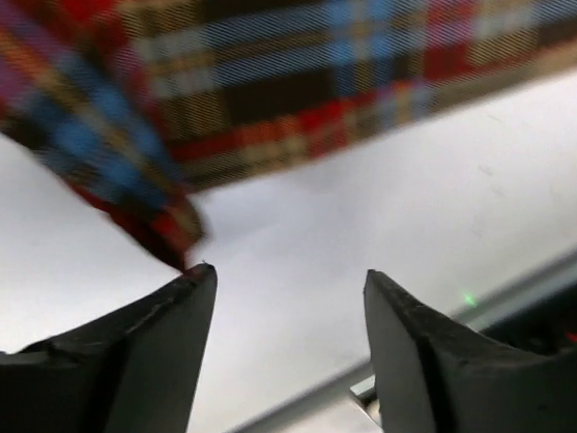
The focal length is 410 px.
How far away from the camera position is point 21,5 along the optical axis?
0.118 metres

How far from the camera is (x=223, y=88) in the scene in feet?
0.466

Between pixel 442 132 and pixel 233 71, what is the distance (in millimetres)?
93

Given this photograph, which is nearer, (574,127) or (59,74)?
(59,74)

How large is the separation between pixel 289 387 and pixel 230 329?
0.231 ft

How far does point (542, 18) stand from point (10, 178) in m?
0.203

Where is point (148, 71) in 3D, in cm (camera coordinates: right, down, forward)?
(-4.5, -4.7, 13.5)

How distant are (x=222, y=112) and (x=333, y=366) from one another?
17.6 cm

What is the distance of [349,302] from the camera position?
0.223 meters

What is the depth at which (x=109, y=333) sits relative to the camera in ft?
0.279

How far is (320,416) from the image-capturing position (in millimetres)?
266

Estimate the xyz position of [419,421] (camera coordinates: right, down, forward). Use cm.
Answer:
(2.6, 4.1, 7.9)

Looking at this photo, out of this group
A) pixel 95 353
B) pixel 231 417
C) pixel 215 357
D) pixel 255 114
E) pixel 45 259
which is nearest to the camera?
pixel 95 353

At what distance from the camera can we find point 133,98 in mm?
138

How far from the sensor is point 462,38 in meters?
0.148

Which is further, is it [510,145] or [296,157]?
[510,145]

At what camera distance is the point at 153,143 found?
14.6cm

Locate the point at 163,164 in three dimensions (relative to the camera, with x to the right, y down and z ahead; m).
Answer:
(-0.045, -0.019, 0.150)

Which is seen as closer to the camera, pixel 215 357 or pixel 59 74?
pixel 59 74

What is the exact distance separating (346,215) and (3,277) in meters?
0.150

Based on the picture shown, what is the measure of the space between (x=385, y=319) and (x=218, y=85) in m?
0.094

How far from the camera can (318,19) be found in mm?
136

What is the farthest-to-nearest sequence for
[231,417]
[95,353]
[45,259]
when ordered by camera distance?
[231,417], [45,259], [95,353]
